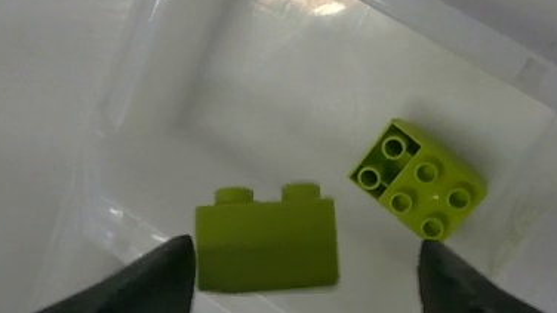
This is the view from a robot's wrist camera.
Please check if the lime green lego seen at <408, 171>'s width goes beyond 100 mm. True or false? false
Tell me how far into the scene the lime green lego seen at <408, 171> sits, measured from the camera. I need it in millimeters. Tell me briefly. The lime green lego seen at <408, 171> lies at roughly 230 mm from the camera.
